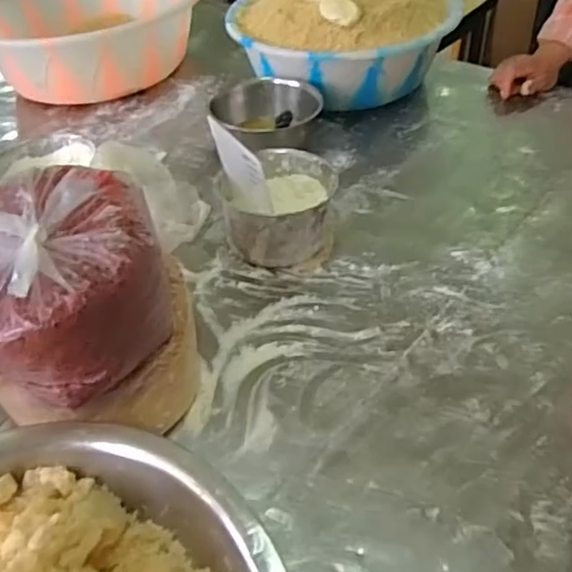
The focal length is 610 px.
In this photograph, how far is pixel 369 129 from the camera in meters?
1.021

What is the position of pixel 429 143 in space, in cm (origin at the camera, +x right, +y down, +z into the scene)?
(22.9, -23.1, 97.3)

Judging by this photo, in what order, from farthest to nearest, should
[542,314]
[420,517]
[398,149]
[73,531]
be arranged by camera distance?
[398,149] → [542,314] → [420,517] → [73,531]

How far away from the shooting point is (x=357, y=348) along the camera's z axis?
2.215 ft

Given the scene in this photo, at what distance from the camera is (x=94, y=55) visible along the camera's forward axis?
103.5cm

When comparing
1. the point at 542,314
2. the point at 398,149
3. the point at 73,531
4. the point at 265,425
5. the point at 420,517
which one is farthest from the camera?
the point at 398,149

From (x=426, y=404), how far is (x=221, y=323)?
0.793 ft

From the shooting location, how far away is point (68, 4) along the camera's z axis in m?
1.318

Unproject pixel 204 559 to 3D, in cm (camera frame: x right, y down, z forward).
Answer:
(-6.4, 21.0, 48.4)

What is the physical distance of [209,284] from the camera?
752 mm

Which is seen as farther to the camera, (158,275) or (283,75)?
(283,75)

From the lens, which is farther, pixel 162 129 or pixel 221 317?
pixel 162 129

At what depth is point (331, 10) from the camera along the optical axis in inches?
37.18

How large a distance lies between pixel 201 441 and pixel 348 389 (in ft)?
0.517

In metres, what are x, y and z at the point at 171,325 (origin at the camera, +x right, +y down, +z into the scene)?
(-0.112, 0.037, 0.589)

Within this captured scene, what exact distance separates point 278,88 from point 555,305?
0.521m

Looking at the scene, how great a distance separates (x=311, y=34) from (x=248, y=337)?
540mm

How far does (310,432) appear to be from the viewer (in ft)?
1.983

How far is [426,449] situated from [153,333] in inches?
10.97

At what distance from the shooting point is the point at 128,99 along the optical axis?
1.119m

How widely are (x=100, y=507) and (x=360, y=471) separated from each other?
233 mm

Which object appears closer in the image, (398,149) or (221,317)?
(221,317)

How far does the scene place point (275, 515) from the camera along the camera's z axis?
1.800 ft
